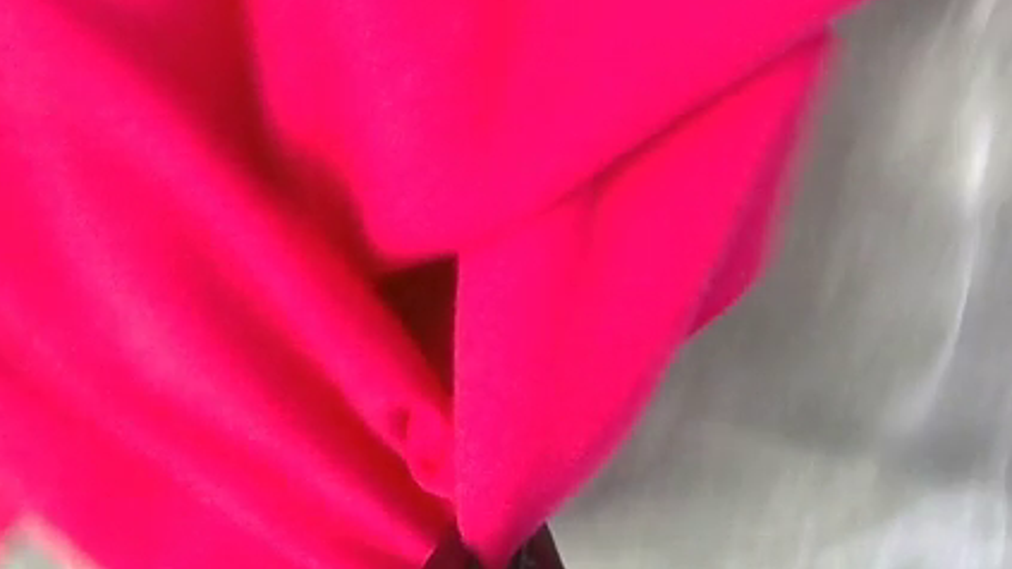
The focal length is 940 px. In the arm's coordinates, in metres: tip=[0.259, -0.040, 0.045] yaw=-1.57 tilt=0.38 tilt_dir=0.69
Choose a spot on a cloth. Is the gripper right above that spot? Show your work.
Cloth: pixel (233, 206)
Spot straight below the gripper: (555, 413)
Gap right in the picture ≈ -0.056 m
Gap up in the picture ≈ 0.039 m
Picture right, in the arm's axes = (cos(yaw), sin(yaw)) = (cos(-1.57), sin(-1.57)) = (0.001, -1.000)
Picture up, in the arm's axes = (-sin(yaw), cos(yaw)) = (1.000, 0.001)
Move = gap right × picture right + gap up × picture up = -0.056 × (0.001, -1.000) + 0.039 × (1.000, 0.001) = (0.039, 0.056) m
New position = tip + move = (0.259, -0.040) + (0.039, 0.056) = (0.298, 0.016) m
Distance to move = √(0.039² + 0.056²) = 0.068 m
Lined up (within 0.02 m)? 0.068 ≥ 0.02, so no
